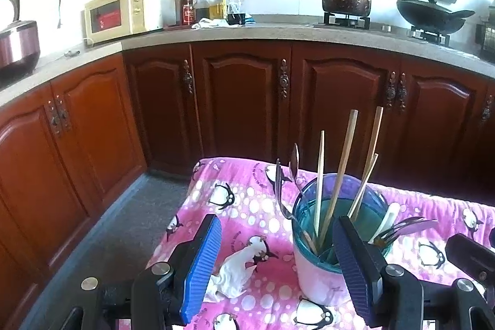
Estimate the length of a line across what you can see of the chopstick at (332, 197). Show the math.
True size: about 17.5 cm
Endpoints: (320, 247), (355, 110)
Size in the image = sqrt((355 - 320)^2 + (247 - 110)^2) = 141 px
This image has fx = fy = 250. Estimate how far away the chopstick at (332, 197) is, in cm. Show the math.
Distance = focal length * true size / size in the image = 250 * 17.5 / 141 = 31.0 cm
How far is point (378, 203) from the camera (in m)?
0.287
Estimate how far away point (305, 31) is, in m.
0.764
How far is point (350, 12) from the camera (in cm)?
86.3
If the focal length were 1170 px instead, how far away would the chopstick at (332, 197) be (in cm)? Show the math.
Distance = focal length * true size / size in the image = 1170 * 17.5 / 141 = 145.2 cm
